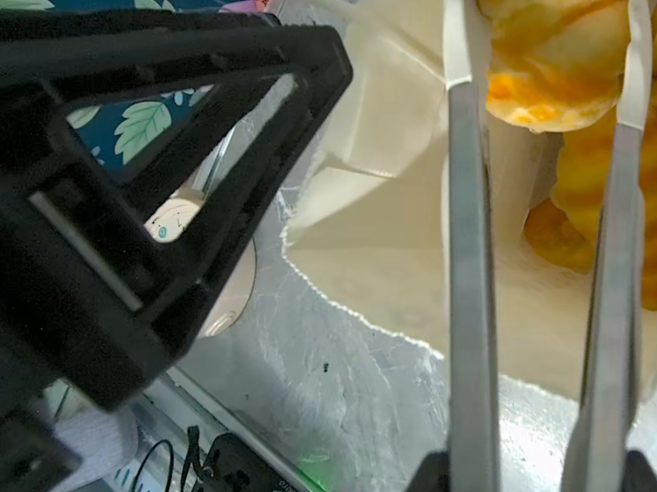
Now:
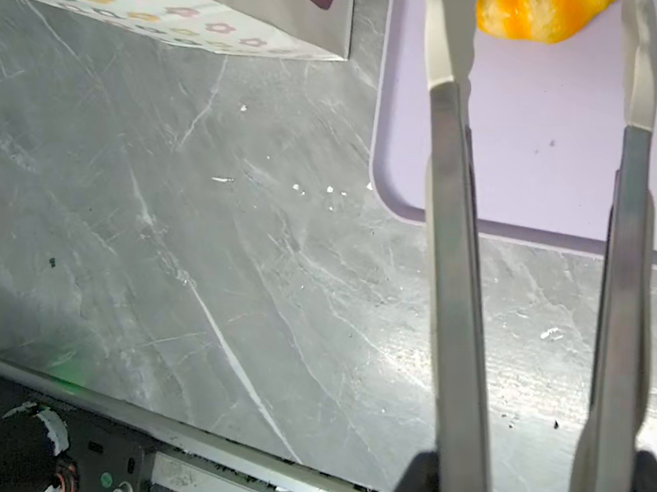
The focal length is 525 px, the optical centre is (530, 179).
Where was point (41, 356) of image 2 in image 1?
[294, 448]
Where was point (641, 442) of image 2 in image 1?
out of view
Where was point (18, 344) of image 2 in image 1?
[274, 427]
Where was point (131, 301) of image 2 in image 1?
[392, 434]
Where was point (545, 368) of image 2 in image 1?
out of view
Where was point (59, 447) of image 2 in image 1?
out of view
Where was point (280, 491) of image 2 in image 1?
out of view
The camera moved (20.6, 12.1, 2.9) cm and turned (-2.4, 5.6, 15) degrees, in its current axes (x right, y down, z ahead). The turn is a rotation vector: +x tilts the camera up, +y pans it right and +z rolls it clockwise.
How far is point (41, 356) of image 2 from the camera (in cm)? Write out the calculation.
Same point in image 1: (294, 448)
Lens distortion: small, but non-square pixels can throw off triangulation
Depth by eye ~ 42.2 cm
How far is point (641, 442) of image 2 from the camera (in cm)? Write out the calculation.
Same point in image 1: out of view, so can't triangulate
Depth by eye ~ 31.3 cm
